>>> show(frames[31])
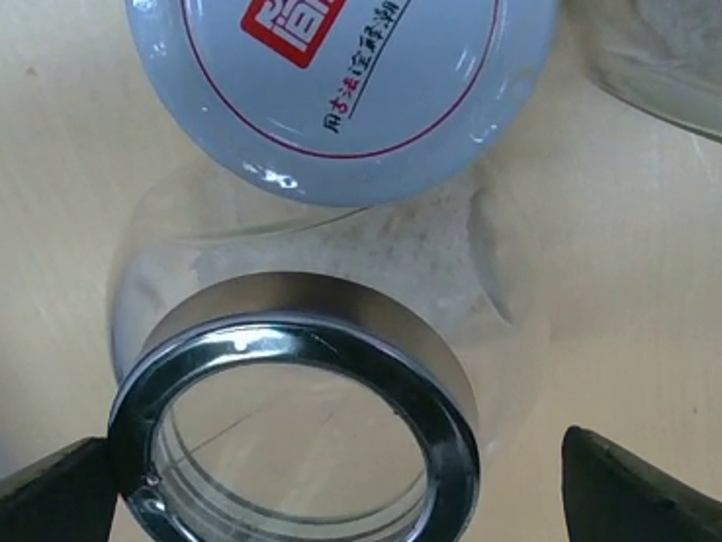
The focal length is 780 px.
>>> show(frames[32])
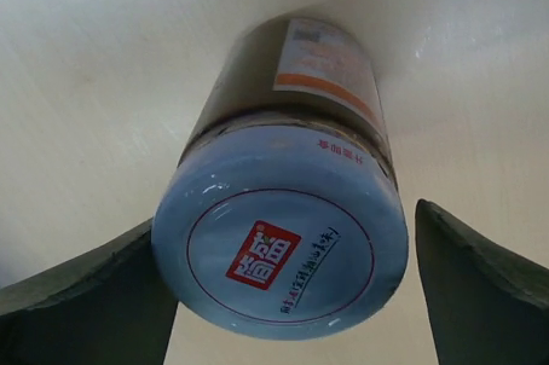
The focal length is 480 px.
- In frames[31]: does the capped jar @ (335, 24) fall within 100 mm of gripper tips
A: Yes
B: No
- A
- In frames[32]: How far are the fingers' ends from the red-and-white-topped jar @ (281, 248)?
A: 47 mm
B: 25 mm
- A
